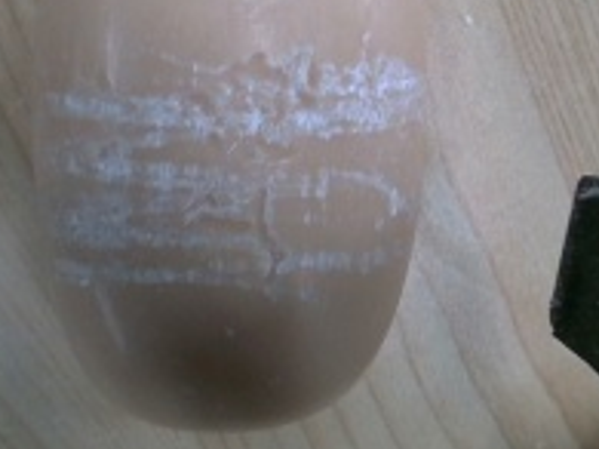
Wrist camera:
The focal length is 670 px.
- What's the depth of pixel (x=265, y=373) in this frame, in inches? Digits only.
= 3.3
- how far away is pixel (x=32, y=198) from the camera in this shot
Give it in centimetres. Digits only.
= 10.9
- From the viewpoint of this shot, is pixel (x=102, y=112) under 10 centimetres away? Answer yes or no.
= yes
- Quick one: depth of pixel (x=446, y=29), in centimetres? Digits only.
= 11.8
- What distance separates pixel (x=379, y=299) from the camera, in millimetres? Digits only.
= 87
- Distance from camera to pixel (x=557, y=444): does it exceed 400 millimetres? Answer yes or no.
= no
